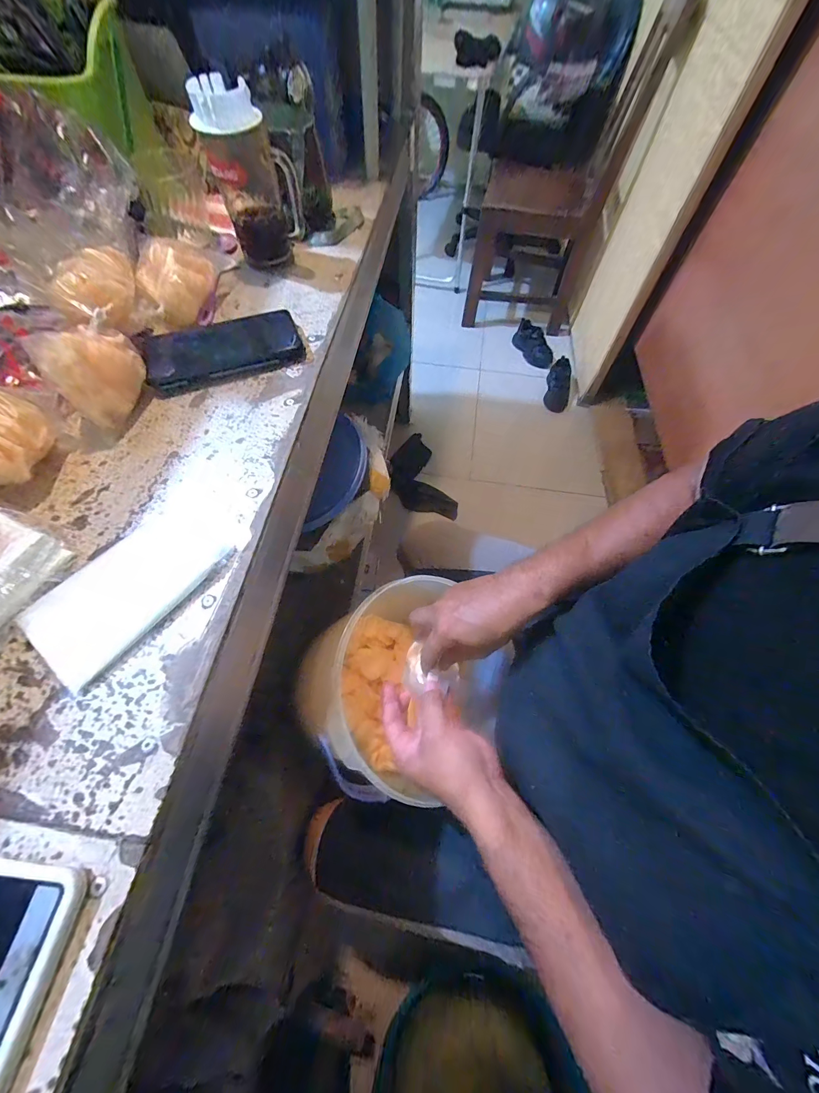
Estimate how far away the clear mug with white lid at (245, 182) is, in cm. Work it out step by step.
Opposite edges: (207, 74), (285, 265)
True size ~ 24.3 cm
Size in pixels = sqrt((285 - 207)**2 + (265 - 74)**2) = 206 px
Focal length ~ 370 px
Distance = focal length * true size / size in pixels = 370 * 24.3 / 206 = 43.6 cm
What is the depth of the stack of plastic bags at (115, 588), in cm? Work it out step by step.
Opposite edges: (36, 651), (235, 487)
True size ~ 20.9 cm
Size in pixels = sqrt((235 - 36)**2 + (651 - 487)**2) = 258 px
Distance = focal length * true size / size in pixels = 370 * 20.9 / 258 = 30.0 cm
